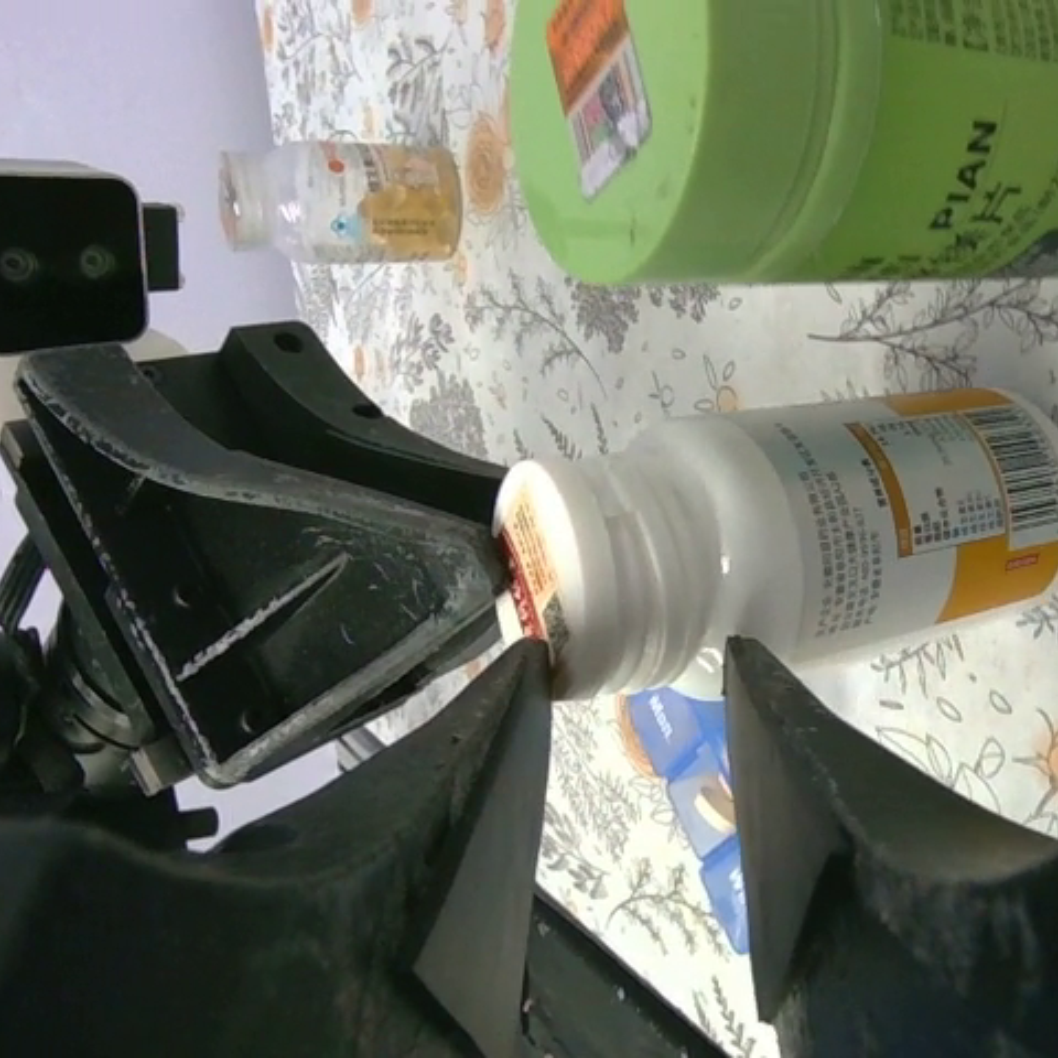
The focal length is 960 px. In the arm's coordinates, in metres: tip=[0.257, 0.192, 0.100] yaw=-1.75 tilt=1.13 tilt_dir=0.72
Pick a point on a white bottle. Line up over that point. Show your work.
White bottle: at (818, 527)
Going straight down, the gripper lands at: (638, 656)
Error right in the picture: about 0.007 m
Error up in the picture: about 0.019 m
Picture right, in the arm's axes = (cos(yaw), sin(yaw)) = (cos(-1.75), sin(-1.75)) = (-0.178, -0.984)
Picture up, in the arm's axes = (-sin(yaw), cos(yaw)) = (0.984, -0.178)
Move = error right * picture right + error up * picture up = 0.007 * (-0.178, -0.984) + 0.019 * (0.984, -0.178) = (0.017, -0.010) m
Target = tip + move = (0.257, 0.192) + (0.017, -0.010) = (0.274, 0.182) m
Length of the move = sqrt(0.017^2 + (-0.010)^2) = 0.01972 m
Lined up before the move (within 0.02 m)? 0.01972 < 0.02, so yes
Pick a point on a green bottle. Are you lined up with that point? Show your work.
Green bottle: at (768, 142)
Going straight down, the gripper lands at: (638, 656)
Error right in the picture: about 0.029 m
Error up in the picture: about 0.072 m
Picture right, in the arm's axes = (cos(yaw), sin(yaw)) = (cos(-1.75), sin(-1.75)) = (-0.178, -0.984)
Picture up, in the arm's axes = (-sin(yaw), cos(yaw)) = (0.984, -0.178)
Move = error right * picture right + error up * picture up = 0.029 * (-0.178, -0.984) + 0.072 * (0.984, -0.178) = (0.066, -0.041) m
Target = tip + move = (0.257, 0.192) + (0.066, -0.041) = (0.323, 0.151) m
Length of the move = sqrt(0.066^2 + (-0.041)^2) = 0.078 m
Lined up (within 0.02 m)? 0.078 >= 0.02, so no
